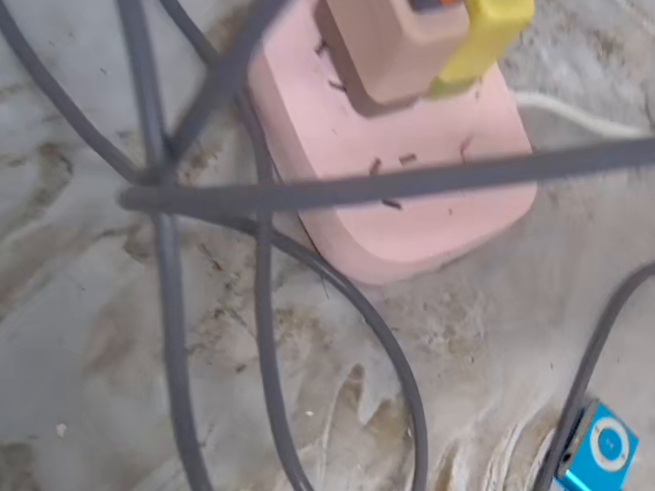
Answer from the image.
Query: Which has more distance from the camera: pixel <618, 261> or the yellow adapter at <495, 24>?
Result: Pixel <618, 261> is deeper.
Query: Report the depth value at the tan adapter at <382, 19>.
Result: Looks like 20.8 centimeters.
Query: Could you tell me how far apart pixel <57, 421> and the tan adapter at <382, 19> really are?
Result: About 14.8 centimeters.
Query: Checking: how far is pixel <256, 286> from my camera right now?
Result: The depth is 23.6 centimeters.
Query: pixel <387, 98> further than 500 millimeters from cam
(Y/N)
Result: N
